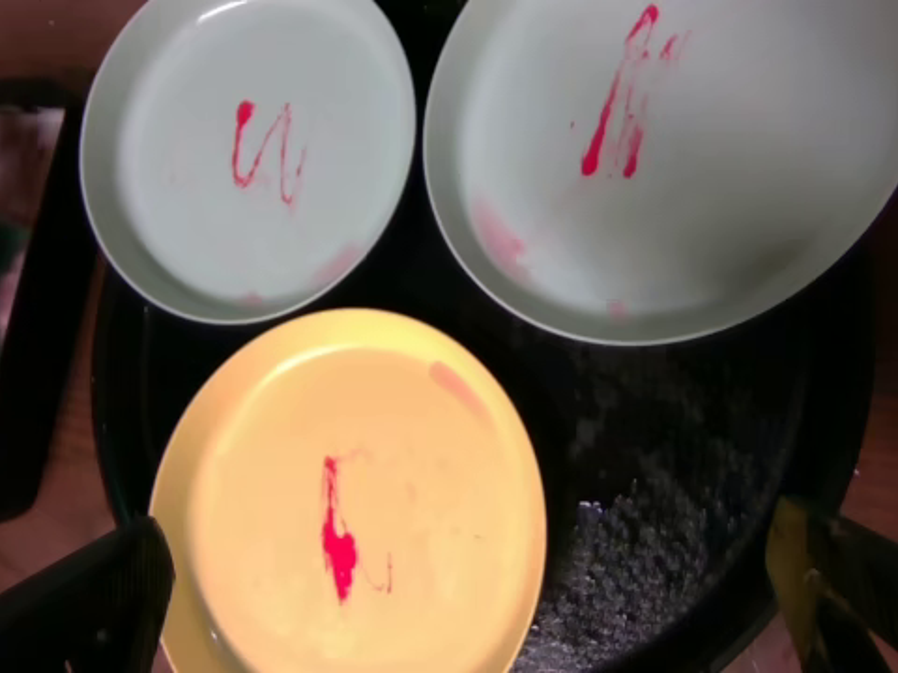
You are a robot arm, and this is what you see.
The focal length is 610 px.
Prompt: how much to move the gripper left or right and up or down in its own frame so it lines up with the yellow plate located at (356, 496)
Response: Left by 4.2 centimeters, down by 10.4 centimeters

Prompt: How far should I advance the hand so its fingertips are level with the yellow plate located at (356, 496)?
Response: About 14.0 centimeters

